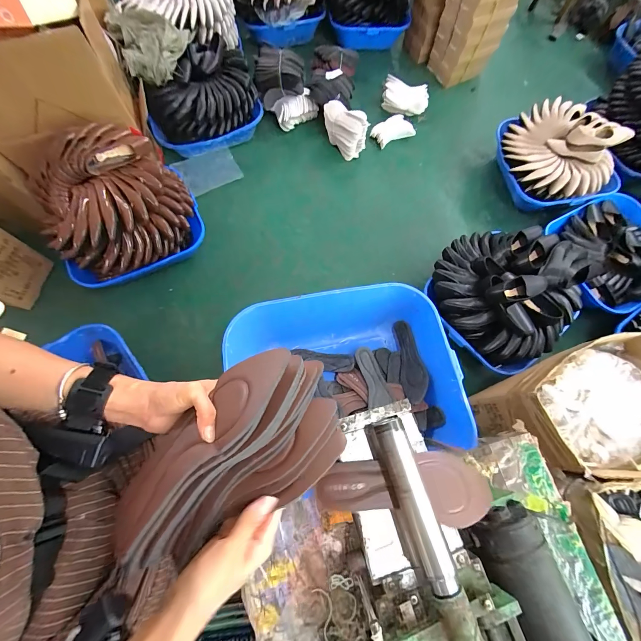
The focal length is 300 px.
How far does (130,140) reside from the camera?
1102 mm

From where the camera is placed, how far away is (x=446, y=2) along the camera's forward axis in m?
1.484

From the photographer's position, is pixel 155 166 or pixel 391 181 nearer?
pixel 155 166

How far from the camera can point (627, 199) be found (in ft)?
4.642

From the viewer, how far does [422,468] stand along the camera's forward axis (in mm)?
394

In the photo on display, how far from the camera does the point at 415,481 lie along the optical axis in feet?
1.136

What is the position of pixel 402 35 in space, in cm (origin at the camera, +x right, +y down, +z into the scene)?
(49.2, -171.7, 180.3)

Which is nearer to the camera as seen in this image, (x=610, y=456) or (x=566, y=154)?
(x=610, y=456)

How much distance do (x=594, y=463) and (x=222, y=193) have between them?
192.6 cm

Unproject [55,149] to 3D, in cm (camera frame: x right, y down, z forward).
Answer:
(-113.6, -73.3, 128.5)

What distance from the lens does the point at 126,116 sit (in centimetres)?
129.9

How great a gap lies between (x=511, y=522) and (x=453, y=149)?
1849mm

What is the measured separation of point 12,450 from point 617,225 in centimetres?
201.9

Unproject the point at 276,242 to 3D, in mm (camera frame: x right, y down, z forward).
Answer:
(-240, -421, 1625)

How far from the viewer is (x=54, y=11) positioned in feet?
3.330

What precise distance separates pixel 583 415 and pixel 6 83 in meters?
2.316

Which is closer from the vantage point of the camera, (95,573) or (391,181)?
(95,573)

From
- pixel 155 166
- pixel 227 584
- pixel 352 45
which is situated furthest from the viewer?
pixel 352 45

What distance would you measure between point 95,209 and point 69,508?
112.4 cm

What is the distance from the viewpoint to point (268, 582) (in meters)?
0.516

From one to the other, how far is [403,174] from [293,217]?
665mm

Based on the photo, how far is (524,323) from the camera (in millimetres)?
1099

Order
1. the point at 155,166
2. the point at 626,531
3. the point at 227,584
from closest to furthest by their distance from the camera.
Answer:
the point at 227,584 < the point at 626,531 < the point at 155,166
